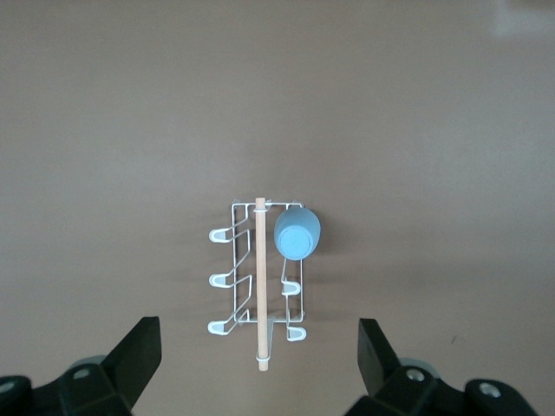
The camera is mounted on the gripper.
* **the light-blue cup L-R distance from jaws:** 0.04 meters right
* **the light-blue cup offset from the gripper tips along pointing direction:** 0.32 meters
